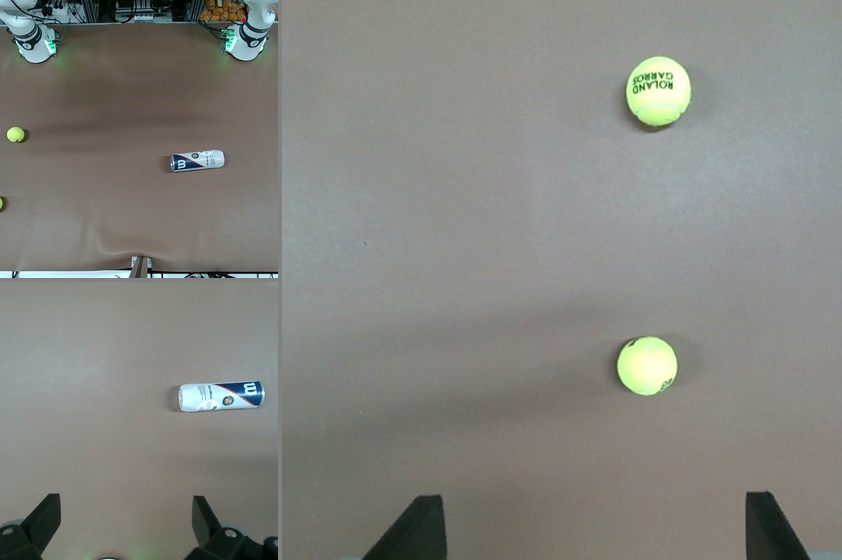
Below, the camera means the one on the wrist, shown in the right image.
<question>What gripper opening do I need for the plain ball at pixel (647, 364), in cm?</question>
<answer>Around 7.3 centimeters across.</answer>
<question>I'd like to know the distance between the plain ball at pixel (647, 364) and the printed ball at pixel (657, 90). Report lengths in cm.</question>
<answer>About 29.3 centimeters.</answer>
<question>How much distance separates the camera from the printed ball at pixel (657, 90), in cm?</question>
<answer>Depth: 52.7 centimeters.</answer>
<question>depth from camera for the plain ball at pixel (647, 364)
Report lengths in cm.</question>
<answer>It's 58.2 centimeters away.</answer>
